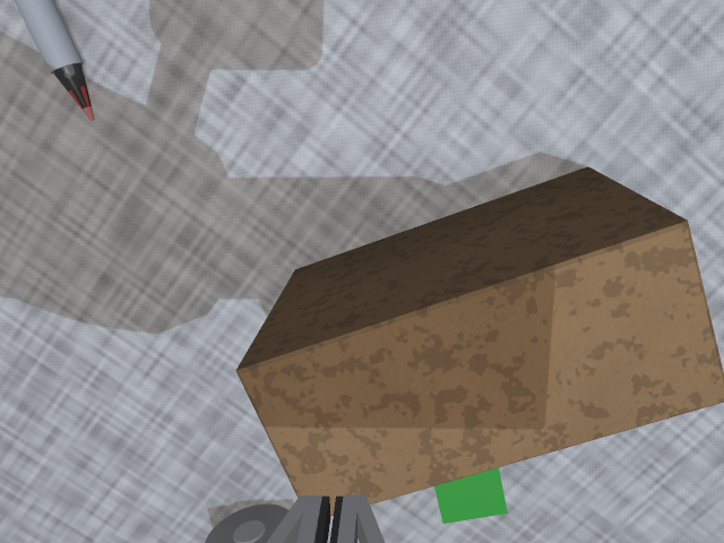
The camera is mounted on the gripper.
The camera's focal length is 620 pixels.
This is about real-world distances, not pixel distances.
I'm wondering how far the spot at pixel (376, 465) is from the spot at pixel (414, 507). 105mm.
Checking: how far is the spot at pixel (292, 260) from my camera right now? 211mm.
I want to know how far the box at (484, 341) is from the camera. 133mm.
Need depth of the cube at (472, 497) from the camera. 208mm.
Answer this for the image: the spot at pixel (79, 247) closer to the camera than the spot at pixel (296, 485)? Nope.
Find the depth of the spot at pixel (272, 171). 202mm.
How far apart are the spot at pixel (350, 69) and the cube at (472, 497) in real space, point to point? 144mm.
